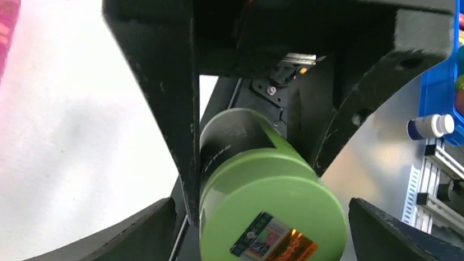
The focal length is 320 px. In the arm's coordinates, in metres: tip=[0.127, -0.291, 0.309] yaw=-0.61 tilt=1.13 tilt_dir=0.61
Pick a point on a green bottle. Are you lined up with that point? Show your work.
Green bottle: pixel (273, 226)
Going straight down, the gripper lands at: (261, 205)
Error right in the image ≈ -0.021 m (measured in the arm's xy plane; from this camera angle, the point appears right of the landing spot)
Error up in the image ≈ -0.008 m
Image right, in the arm's axes = (cos(yaw), sin(yaw)) = (cos(-0.61), sin(-0.61)) = (0.820, -0.573)
Image up, in the arm's axes = (-sin(yaw), cos(yaw)) = (0.573, 0.820)
Move = error right * image right + error up * image up = -0.021 * (0.820, -0.573) + (-0.008) * (0.573, 0.820) = (-0.022, 0.005) m
Goal = tip + move = (0.127, -0.291) + (-0.022, 0.005) = (0.105, -0.286) m
Length of the move = sqrt((-0.022)^2 + 0.005^2) = 0.023 m
Lined up (within 0.02 m)? 0.023 >= 0.02, so no
